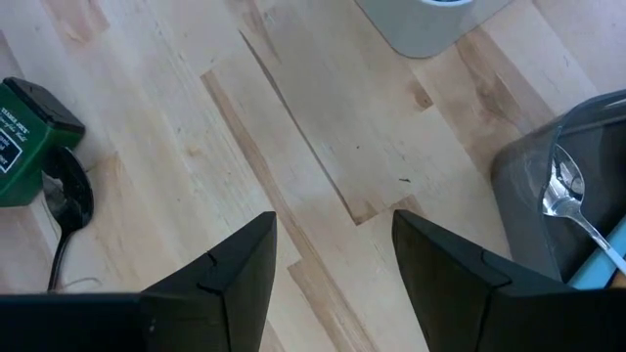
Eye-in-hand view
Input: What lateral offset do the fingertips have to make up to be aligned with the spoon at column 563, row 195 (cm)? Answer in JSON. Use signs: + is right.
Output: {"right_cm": 13.5}
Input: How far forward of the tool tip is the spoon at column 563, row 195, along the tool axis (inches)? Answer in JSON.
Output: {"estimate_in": 2.8}
